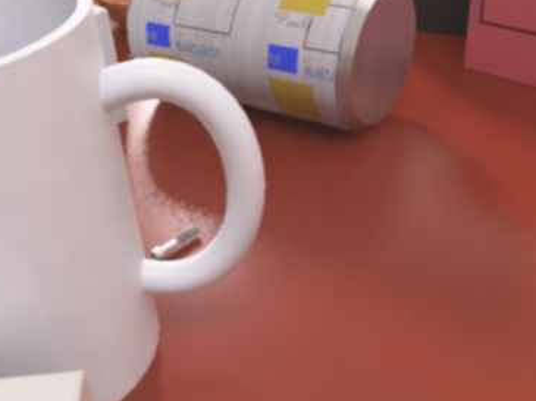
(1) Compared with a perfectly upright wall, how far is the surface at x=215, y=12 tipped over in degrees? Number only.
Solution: 35
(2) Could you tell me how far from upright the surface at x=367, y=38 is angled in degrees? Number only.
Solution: 0
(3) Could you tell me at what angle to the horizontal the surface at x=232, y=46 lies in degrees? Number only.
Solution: 77
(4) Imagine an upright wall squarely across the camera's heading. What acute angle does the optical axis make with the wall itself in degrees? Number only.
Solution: 56
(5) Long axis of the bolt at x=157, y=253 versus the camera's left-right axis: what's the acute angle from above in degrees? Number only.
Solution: 47
